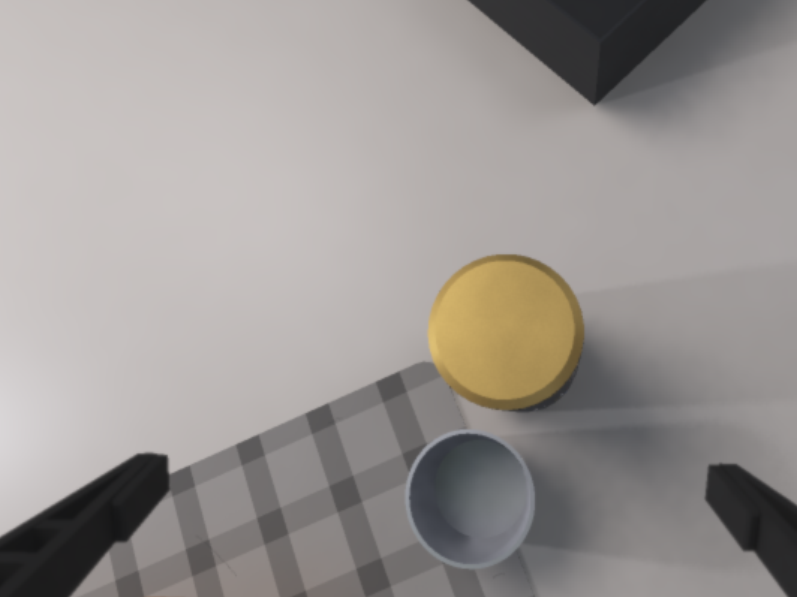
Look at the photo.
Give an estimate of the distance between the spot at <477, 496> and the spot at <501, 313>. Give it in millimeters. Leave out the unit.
144
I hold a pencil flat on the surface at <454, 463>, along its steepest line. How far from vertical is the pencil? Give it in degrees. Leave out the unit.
89
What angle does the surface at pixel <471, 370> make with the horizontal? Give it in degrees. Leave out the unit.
0
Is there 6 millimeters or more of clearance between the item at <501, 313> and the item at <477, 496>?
yes
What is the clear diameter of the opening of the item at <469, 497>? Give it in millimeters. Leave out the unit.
62
